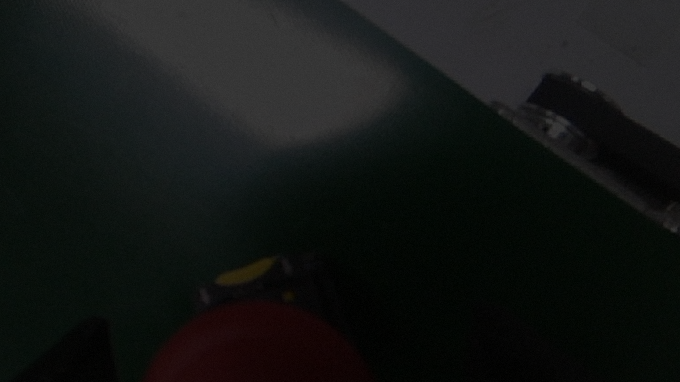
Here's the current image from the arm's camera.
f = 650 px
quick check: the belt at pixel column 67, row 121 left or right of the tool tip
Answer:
Left
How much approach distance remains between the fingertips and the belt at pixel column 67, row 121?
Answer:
~0.067 m
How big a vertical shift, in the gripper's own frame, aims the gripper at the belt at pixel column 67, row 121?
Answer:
Up: 0.027 m
